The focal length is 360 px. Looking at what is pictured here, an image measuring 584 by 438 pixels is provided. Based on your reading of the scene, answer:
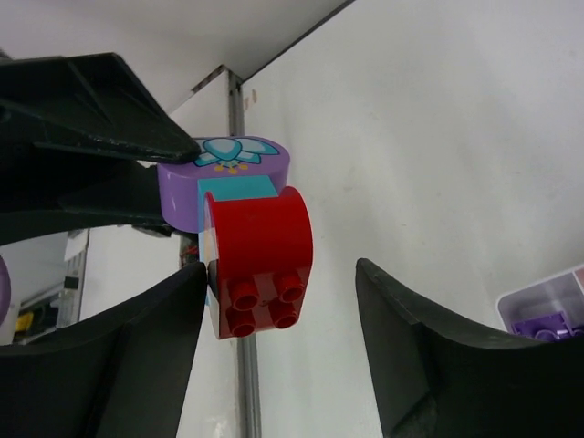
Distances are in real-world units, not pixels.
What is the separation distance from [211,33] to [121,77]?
496 mm

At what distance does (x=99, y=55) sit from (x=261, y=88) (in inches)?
16.98

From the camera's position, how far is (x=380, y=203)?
15.41 inches

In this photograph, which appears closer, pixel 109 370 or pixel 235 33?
pixel 109 370

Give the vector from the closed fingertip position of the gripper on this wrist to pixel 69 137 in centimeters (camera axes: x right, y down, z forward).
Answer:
(-9.4, -5.6, 0.8)

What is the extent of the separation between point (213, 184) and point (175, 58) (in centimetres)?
60.0

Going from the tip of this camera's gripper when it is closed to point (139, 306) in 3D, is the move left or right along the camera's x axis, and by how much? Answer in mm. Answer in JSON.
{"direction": "left", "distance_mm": 36}

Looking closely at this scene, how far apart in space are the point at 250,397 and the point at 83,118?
371mm

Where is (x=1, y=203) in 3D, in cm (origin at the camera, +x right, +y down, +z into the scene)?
(-14.8, -0.9, 18.0)

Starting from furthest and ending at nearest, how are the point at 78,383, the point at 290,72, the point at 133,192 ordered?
the point at 290,72
the point at 133,192
the point at 78,383

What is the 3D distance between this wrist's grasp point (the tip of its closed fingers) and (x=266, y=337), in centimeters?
31.3

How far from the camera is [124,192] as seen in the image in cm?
19.6

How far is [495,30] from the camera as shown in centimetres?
36.3

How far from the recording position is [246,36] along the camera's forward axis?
62.9cm

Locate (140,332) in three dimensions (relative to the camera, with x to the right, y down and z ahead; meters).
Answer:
(-0.037, 0.027, 0.086)

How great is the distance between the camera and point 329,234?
0.422 meters

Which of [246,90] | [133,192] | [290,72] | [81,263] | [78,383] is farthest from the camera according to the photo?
[81,263]

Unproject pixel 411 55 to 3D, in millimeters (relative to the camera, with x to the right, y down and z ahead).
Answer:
(138, -195, 420)

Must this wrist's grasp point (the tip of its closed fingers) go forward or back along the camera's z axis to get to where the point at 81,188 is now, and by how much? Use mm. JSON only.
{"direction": "forward", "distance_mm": 46}

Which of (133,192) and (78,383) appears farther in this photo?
(133,192)

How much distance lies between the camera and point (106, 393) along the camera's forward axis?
0.070 metres

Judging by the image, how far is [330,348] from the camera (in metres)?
0.379

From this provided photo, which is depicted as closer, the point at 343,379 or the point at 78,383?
the point at 78,383

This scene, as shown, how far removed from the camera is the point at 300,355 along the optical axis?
399 millimetres

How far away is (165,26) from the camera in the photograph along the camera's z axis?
23.22 inches

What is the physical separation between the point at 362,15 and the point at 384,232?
0.316 meters

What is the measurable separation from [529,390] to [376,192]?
1.192 feet
